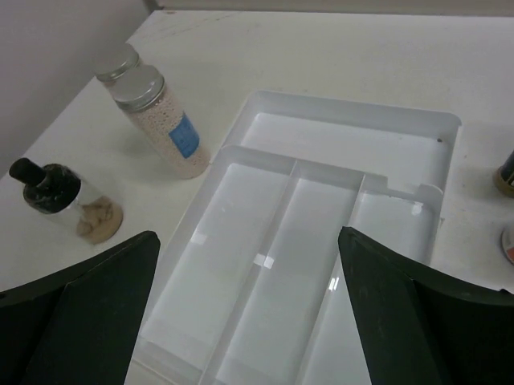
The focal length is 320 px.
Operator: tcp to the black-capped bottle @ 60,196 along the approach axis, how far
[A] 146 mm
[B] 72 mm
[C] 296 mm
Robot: A
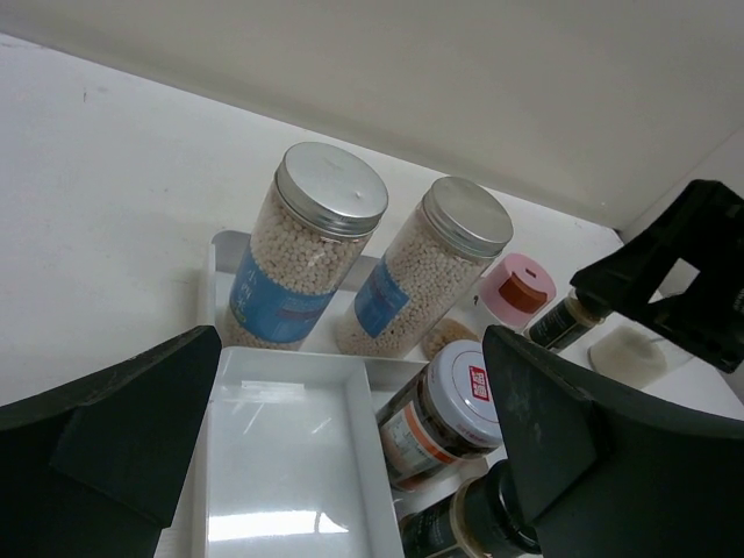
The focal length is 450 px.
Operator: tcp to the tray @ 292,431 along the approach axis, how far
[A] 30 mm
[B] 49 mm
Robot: A
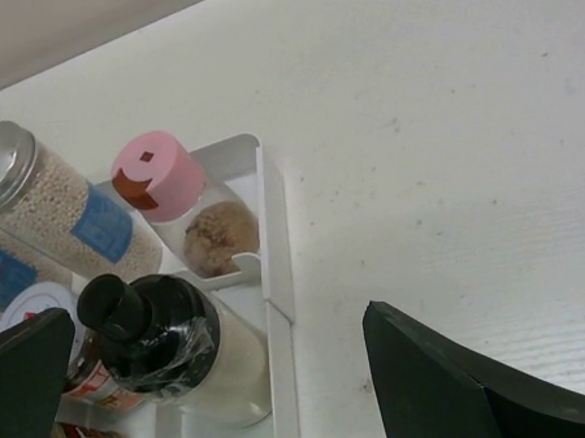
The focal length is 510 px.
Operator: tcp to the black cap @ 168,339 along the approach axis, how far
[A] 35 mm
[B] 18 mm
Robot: A
